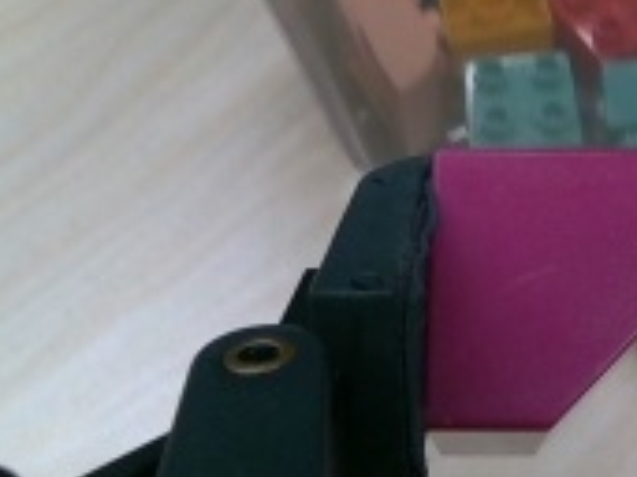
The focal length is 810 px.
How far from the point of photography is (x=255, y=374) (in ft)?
0.240

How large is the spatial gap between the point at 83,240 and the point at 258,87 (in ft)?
0.235

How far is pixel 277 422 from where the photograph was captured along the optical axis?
67 millimetres

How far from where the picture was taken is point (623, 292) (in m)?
0.090

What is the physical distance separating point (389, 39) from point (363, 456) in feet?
0.372

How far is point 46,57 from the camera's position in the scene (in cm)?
30.1

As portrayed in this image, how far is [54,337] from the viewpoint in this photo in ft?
0.820

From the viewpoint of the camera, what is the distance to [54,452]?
0.769 ft

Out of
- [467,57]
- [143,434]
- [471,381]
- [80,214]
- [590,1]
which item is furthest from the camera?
[80,214]

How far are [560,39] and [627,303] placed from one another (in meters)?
0.096

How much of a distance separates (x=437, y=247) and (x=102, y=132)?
0.205m

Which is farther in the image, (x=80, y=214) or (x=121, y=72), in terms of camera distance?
(x=121, y=72)

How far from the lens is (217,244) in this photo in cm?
25.3

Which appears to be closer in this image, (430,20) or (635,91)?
(430,20)

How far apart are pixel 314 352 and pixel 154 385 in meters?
0.169

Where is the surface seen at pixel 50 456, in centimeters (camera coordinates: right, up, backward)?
(-6.7, -5.6, -23.4)

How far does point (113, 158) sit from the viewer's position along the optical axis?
0.904 ft

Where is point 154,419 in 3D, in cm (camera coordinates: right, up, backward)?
(-4.1, -4.7, -23.2)

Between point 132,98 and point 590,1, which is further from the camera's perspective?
point 132,98

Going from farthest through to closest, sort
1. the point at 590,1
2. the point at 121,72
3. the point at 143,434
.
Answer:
the point at 121,72, the point at 143,434, the point at 590,1

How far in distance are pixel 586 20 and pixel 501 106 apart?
39mm

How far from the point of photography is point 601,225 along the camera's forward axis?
0.095 metres

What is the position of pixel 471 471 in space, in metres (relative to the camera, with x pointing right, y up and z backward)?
(0.039, -0.059, -0.206)
